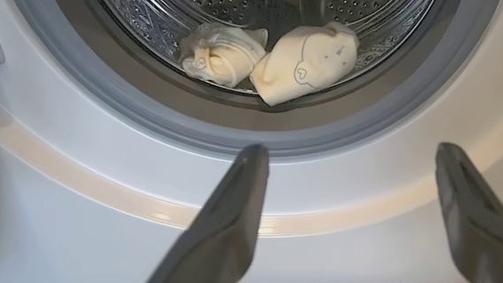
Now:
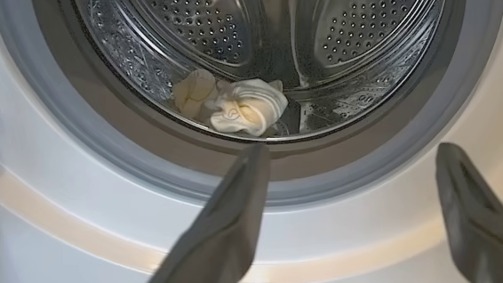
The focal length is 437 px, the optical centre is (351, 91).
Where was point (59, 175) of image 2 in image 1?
[67, 125]
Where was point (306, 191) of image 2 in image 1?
[312, 142]
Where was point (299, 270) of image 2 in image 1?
[306, 221]
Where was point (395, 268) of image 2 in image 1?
[401, 219]
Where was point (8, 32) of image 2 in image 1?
out of view
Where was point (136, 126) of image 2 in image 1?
[142, 76]
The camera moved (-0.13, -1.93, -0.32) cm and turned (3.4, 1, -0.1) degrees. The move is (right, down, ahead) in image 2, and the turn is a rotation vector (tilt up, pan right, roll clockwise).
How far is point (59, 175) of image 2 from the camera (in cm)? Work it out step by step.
In image 1: (67, 125)
Lens distortion: small
Corrected for the turn = (67, 125) rotated by (-3.4, -1, 0.1) degrees = (54, 151)
Parallax in y = 151 - 175 = -24 px
Pixels from centre = 151 - 91 = 60 px
Depth = (focal length * move down - pixels from centre * move ahead) / parallax = (437 * (-1.93) - 60 * (-0.32)) / (-24) = (-843.41 - (-19.2)) / (-24) = -824.21 / (-24) = 34.3 cm
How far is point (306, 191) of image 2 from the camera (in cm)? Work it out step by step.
In image 1: (312, 142)
Lens distortion: small
Corrected for the turn = (312, 142) rotated by (-3.4, -1, 0.1) degrees = (304, 169)
Parallax in y = 169 - 191 = -22 px
Pixels from centre = 169 - 91 = 78 px
Depth = (focal length * move down - pixels from centre * move ahead) / parallax = (437 * (-1.93) - 78 * (-0.32)) / (-22) = (-843.41 - (-24.96)) / (-22) = -818.45 / (-22) = 37.2 cm
